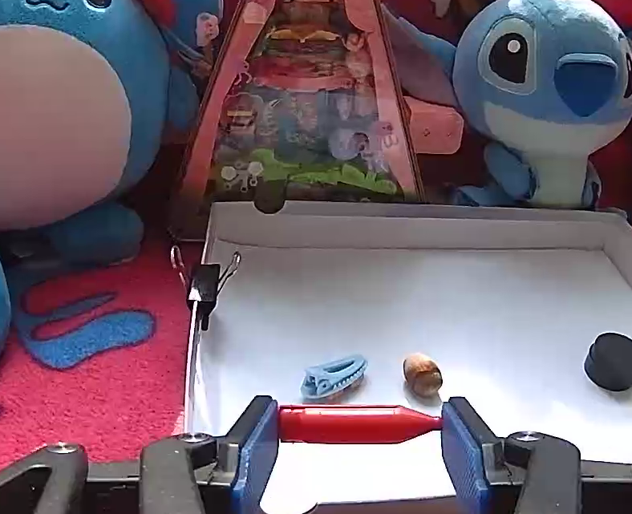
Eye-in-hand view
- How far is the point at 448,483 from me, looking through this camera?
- 250 mm.
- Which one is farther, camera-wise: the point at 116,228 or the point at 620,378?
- The point at 116,228.
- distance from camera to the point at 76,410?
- 268 mm.
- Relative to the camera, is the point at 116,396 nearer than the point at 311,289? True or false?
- True.
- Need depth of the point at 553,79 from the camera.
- 358 mm.
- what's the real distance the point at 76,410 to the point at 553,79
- 344 mm.
